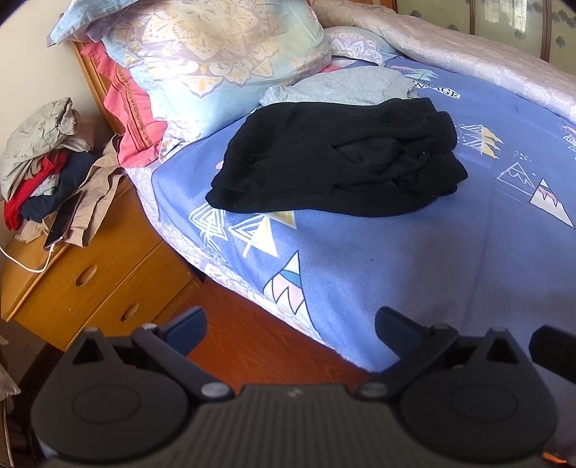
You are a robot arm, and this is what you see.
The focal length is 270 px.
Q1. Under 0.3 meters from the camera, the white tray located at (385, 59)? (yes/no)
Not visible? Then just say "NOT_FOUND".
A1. NOT_FOUND

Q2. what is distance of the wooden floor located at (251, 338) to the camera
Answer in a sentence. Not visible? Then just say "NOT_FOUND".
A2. Its depth is about 0.70 meters.

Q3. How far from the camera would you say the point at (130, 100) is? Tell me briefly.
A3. About 0.42 meters from the camera.

